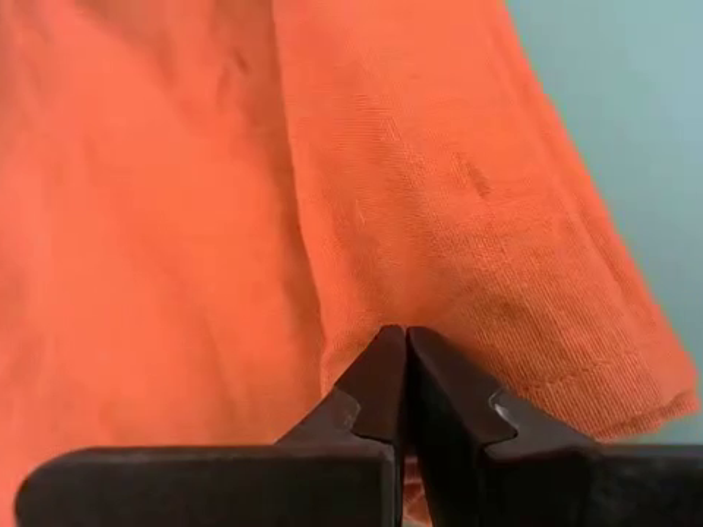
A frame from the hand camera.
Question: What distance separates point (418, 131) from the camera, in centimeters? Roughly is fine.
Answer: 11 centimeters

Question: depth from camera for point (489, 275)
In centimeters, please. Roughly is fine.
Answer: 10 centimeters

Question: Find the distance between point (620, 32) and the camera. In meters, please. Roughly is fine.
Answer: 0.15 meters

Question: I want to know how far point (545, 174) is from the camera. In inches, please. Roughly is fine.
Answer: 4 inches

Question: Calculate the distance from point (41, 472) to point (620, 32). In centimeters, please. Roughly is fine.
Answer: 18 centimeters

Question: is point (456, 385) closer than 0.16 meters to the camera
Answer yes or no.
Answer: Yes

